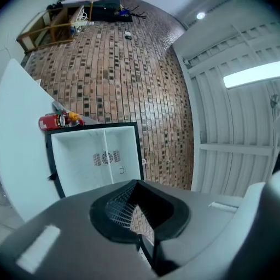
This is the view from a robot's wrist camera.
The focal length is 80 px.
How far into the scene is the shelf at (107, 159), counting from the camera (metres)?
0.562m.
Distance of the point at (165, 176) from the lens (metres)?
1.034m.
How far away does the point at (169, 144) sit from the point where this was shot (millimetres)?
1046mm.
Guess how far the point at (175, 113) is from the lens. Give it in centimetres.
108.6cm.
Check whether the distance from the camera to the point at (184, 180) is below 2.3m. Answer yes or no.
Yes.
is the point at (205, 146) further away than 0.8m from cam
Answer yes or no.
Yes.
